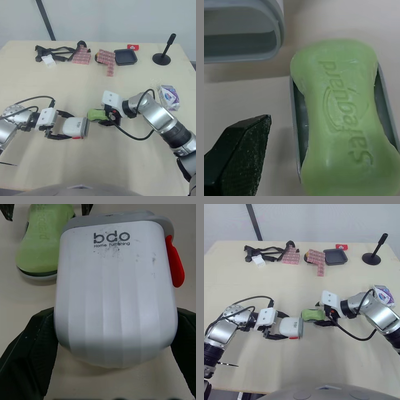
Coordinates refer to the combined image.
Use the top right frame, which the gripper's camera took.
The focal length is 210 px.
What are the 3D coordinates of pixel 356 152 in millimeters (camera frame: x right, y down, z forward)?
(25, 25, 93)

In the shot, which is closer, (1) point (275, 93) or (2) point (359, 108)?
(2) point (359, 108)

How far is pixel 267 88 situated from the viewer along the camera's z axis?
145 mm

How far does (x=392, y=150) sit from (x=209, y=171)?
0.252ft

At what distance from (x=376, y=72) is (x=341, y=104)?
1.38 inches

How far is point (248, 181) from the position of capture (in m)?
0.073

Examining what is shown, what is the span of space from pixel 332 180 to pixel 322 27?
11.6 centimetres

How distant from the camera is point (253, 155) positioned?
3.12 inches

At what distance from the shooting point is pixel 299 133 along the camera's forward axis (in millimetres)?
125

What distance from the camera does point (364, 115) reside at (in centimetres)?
10.1

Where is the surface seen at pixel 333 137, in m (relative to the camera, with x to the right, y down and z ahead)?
(0.015, 0.019, 0.097)

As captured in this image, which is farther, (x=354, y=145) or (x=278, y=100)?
(x=278, y=100)

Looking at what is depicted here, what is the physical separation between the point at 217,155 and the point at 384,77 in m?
0.110

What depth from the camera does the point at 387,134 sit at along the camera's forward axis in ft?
0.387

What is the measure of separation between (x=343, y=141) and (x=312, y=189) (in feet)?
0.085

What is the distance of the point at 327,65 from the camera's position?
0.116 m

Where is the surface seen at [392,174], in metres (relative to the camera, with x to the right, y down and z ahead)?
(0.040, 0.034, 0.089)

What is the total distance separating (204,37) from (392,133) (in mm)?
125

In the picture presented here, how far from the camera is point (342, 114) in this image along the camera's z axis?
10.2 centimetres

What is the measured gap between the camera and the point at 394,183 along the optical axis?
89 mm
